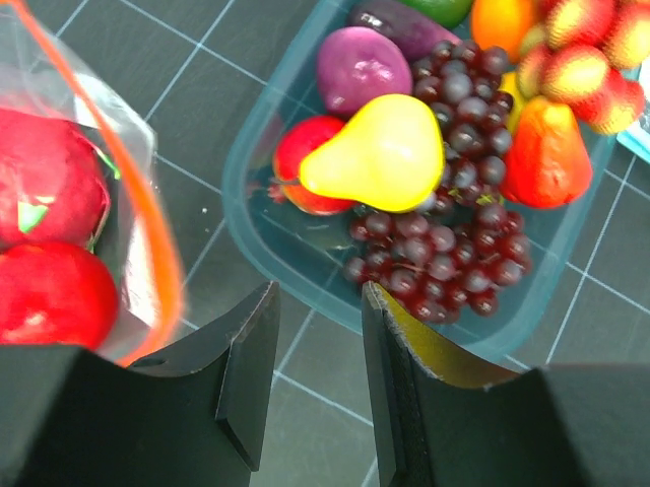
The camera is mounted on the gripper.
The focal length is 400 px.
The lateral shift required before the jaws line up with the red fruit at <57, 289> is 15 cm to the left.
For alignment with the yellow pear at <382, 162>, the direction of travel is right.
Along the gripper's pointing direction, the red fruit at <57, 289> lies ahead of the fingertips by 4 cm.
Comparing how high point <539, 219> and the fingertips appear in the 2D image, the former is higher.
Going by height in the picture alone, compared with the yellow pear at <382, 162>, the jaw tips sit lower.
